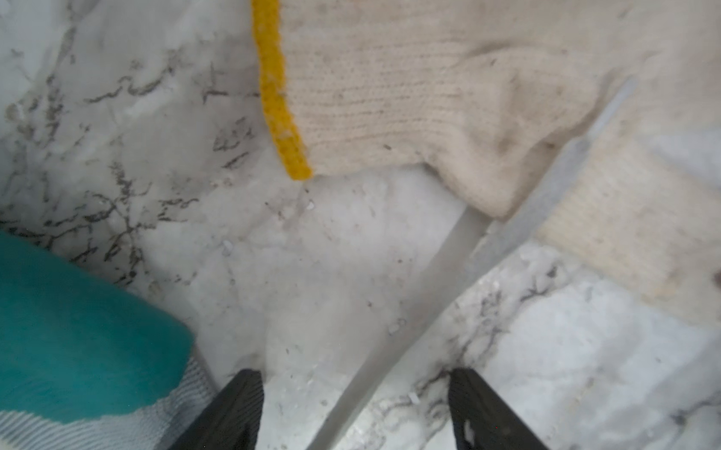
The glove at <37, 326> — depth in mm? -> Around 71 mm.
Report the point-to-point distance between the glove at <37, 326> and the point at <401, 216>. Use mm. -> Around 103 mm.
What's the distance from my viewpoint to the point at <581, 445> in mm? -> Around 102 mm.
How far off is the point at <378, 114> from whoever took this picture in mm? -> Around 80 mm.
